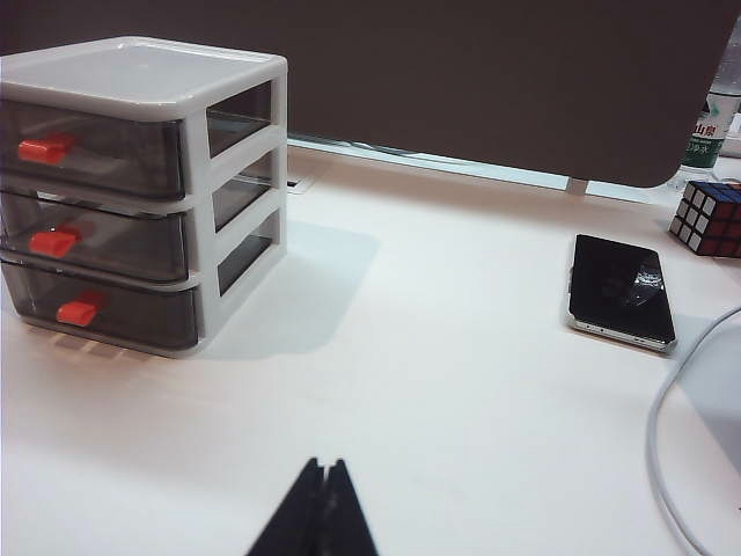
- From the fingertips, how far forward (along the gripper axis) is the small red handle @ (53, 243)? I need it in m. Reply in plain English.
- In the gripper's forward direction, the gap from the tips to the small red handle @ (53, 243) measures 0.183 meters.
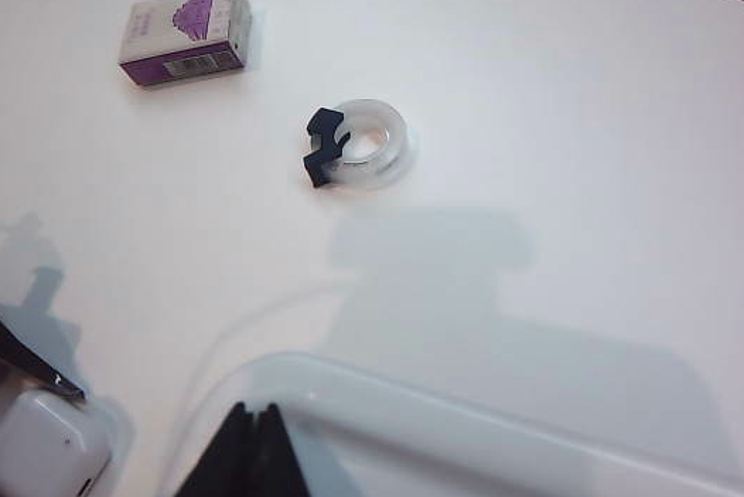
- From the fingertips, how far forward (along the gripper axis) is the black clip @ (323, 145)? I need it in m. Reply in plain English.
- In the gripper's forward direction, the gap from the tips to the black clip @ (323, 145) measures 0.223 meters.
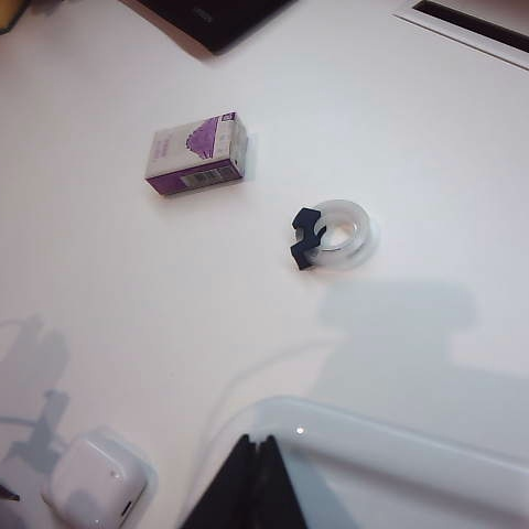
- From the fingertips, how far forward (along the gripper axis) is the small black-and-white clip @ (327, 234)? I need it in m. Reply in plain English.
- In the gripper's forward direction, the gap from the tips to the small black-and-white clip @ (327, 234) measures 0.231 meters.
